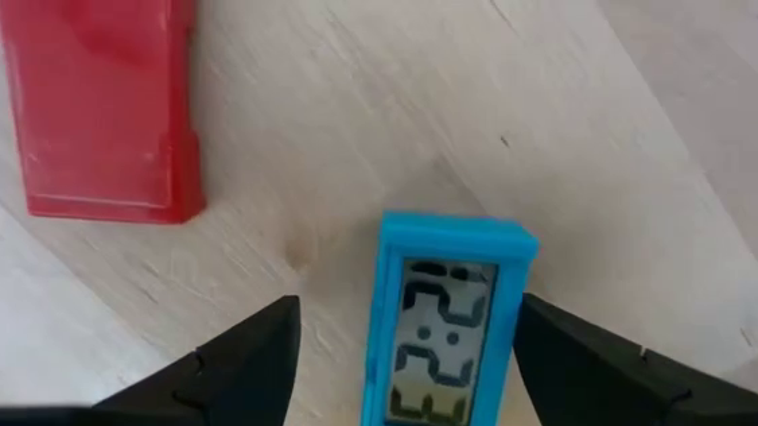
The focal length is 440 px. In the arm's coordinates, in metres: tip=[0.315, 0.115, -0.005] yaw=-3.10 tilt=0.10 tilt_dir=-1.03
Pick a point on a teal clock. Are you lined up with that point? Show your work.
Teal clock: at (439, 336)
Spot straight below the gripper: (412, 314)
Gap right in the picture ≈ 0.007 m
Gap up in the picture ≈ -0.003 m
Picture right, in the arm's axes = (cos(yaw), sin(yaw)) = (cos(-3.10), sin(-3.10)) = (-0.999, -0.042)
Picture up, in the arm's axes = (-sin(yaw), cos(yaw)) = (0.042, -0.999)
Move = gap right × picture right + gap up × picture up = 0.007 × (-0.999, -0.042) + (-0.003) × (0.042, -0.999) = (-0.007, 0.003) m
Target = tip + move = (0.315, 0.115) + (-0.007, 0.003) = (0.308, 0.118) m
Length of the move = √((-0.007)² + 0.003²) = 0.008 m
Lined up (within 0.02 m)? 0.008 < 0.02, so yes
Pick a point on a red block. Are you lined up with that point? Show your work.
Red block: at (108, 109)
Spot straight below the gripper: (412, 314)
Gap right in the picture ≈ -0.063 m
Gap up in the picture ≈ 0.049 m
Picture right, in the arm's axes = (cos(yaw), sin(yaw)) = (cos(-3.10), sin(-3.10)) = (-0.999, -0.042)
Picture up, in the arm's axes = (-sin(yaw), cos(yaw)) = (0.042, -0.999)
Move = gap right × picture right + gap up × picture up = -0.063 × (-0.999, -0.042) + 0.049 × (0.042, -0.999) = (0.065, -0.046) m
Target = tip + move = (0.315, 0.115) + (0.065, -0.046) = (0.380, 0.069) m
Length of the move = √(0.065² + (-0.046)²) = 0.080 m
Lined up (within 0.02 m)? 0.080 ≥ 0.02, so no
